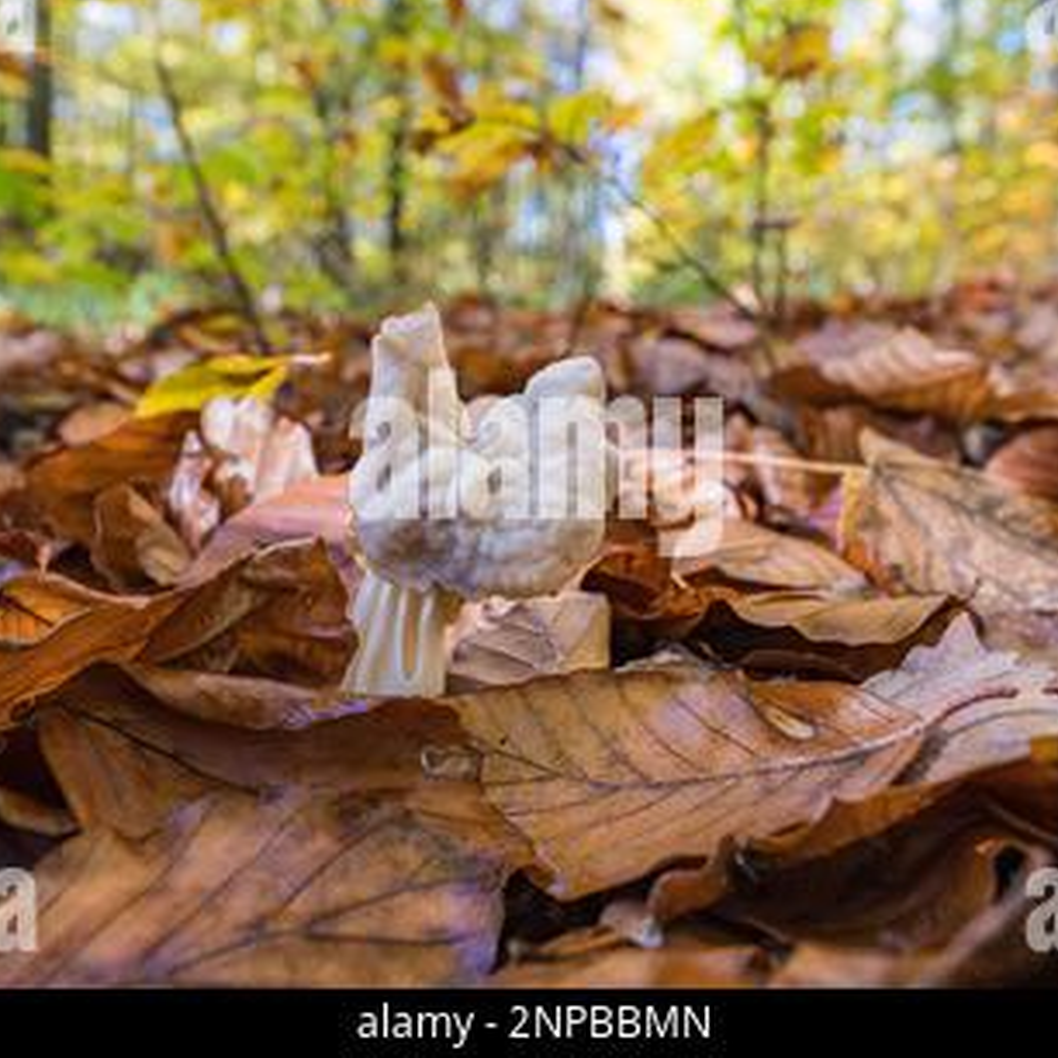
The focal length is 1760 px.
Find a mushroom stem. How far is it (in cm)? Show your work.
Pixel: (399, 637)
Edge pixels: (392, 696), (402, 586)
Span in the image = √((402 − 392)² + (696 − 586)²) = 110 px
Physical span ≈ 1.9 cm
Distance from the camera = focal length × physical span / span in the image = 1760 × 1.9 / 110 = 30.4 cm
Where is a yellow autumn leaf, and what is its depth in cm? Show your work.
Pixel: (212, 382)
Edge pixels: (136, 402), (288, 364)
Span in the image = √((288 − 136)² + (402 − 364)²) = 157 px
Physical span ≈ 3.7 cm
Distance from the camera = focal length × physical span / span in the image = 1760 × 3.7 / 157 = 41.5 cm
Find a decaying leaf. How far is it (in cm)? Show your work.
Pixel: (696, 758)
Edge pixels: (489, 793), (1035, 675)
Span in the image = √((1035 − 489)² + (793 − 675)²) = 559 px
Physical span ≈ 8.8 cm
Distance from the camera = focal length × physical span / span in the image = 1760 × 8.8 / 559 = 27.7 cm
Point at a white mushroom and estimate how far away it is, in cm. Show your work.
Pixel: (465, 499)
Edge pixels: (382, 693), (554, 364)
Span in the image = √((554 − 382)² + (693 − 364)²) = 371 px
Physical span ≈ 5.7 cm
Distance from the camera = focal length × physical span / span in the image = 1760 × 5.7 / 371 = 27.0 cm
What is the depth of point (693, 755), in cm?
27.9
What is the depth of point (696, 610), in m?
0.333
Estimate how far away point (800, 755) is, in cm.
27.4
